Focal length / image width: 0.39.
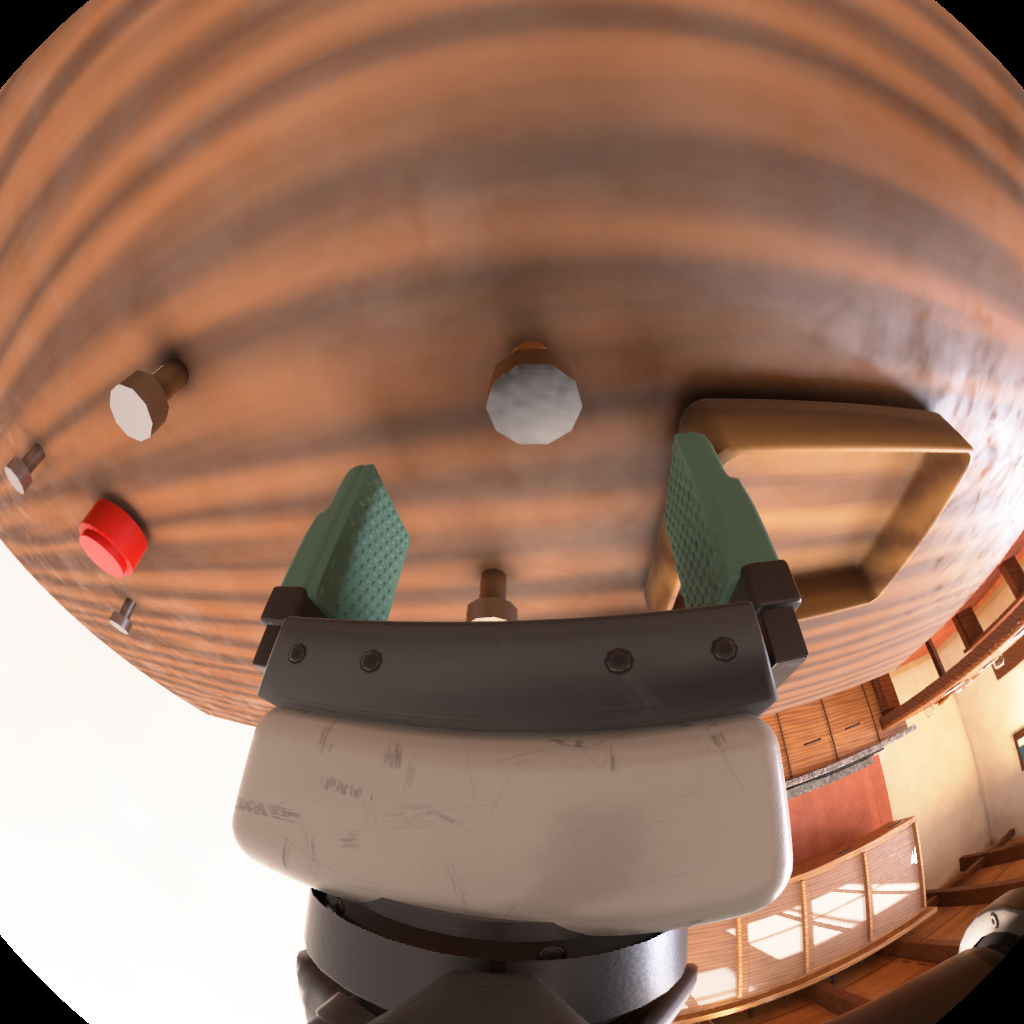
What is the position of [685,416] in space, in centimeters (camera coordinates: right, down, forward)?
(6.3, -3.5, 13.4)

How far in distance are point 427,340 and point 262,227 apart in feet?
0.238

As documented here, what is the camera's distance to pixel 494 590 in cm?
19.7

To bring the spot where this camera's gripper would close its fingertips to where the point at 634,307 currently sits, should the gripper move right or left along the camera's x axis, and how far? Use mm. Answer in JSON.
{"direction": "right", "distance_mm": 35}

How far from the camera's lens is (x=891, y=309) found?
0.096 metres

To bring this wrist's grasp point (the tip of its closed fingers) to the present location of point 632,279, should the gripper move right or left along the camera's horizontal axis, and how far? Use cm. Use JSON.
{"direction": "right", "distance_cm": 3.3}

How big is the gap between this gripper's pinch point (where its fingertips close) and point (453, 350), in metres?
0.054

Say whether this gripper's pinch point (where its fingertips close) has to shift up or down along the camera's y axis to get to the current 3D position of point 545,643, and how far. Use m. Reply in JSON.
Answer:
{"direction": "down", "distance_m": 0.028}

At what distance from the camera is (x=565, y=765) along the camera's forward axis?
0.048 metres

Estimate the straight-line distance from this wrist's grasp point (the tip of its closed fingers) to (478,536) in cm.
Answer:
6.5

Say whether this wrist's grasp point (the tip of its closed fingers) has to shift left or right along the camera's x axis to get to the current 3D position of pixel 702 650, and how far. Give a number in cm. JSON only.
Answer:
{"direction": "right", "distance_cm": 2.6}

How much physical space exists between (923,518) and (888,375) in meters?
0.093

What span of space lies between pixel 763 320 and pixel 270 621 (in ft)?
0.584

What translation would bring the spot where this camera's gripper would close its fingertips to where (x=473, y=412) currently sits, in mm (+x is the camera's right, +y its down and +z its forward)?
(-19, -30, 12)

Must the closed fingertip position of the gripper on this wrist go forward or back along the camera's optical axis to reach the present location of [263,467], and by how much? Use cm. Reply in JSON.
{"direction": "forward", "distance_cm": 2.9}

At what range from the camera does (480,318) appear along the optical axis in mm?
118

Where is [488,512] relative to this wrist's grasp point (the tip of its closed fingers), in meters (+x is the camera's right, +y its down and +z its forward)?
(-0.015, 0.007, 0.047)

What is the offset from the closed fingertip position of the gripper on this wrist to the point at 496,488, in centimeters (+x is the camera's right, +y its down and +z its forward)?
(-1.1, -0.3, 3.8)

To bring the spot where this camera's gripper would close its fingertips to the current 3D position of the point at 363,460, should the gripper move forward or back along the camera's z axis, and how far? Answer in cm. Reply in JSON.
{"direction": "forward", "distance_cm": 2.7}

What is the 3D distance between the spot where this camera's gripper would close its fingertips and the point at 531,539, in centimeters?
6.3
